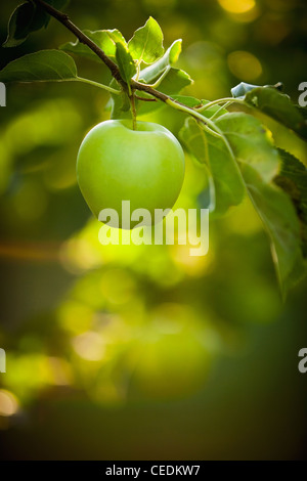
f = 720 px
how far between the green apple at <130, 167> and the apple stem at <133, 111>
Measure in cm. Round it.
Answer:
4
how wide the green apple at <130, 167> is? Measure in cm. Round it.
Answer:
7
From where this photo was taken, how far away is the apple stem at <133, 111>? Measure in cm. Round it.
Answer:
48
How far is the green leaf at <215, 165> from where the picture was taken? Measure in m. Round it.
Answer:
0.51
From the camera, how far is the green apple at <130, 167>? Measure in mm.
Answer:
472
